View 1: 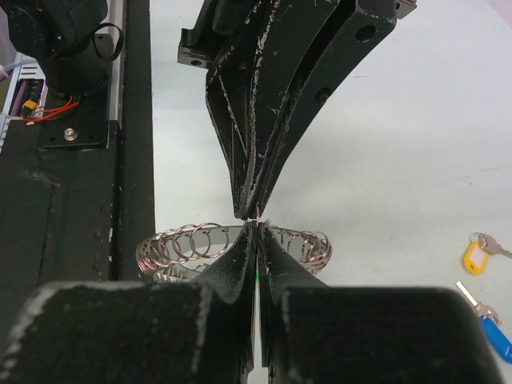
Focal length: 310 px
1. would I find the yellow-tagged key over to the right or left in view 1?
right
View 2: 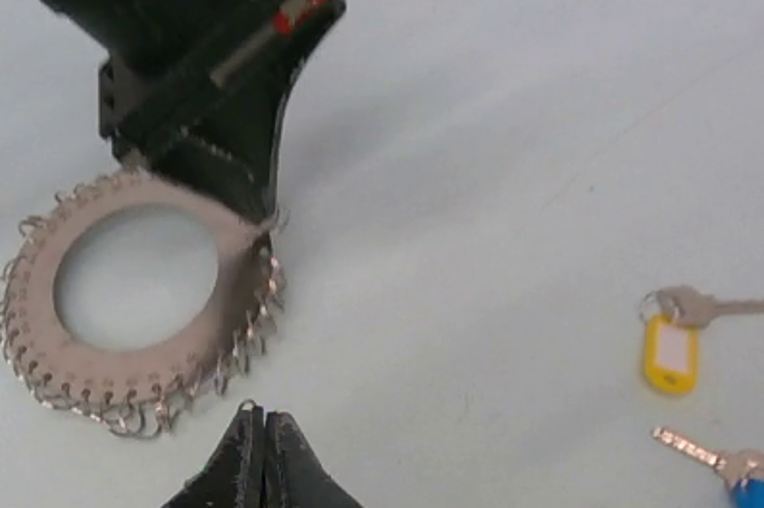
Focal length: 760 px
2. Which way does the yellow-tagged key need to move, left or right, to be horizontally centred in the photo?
left
